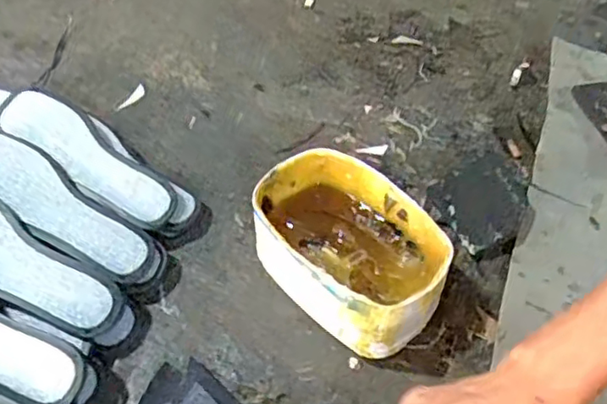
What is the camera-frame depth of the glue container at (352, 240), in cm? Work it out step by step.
Opposite edges: (266, 172), (428, 322)
Actual span across the view ≈ 22.4 cm
Span in the image = √((428 - 266)² + (322 - 172)²) = 221 px
Focal length ≈ 600 px
Depth = focal length × actual span / span in the image = 600 × 22.4 / 221 = 60.8 cm
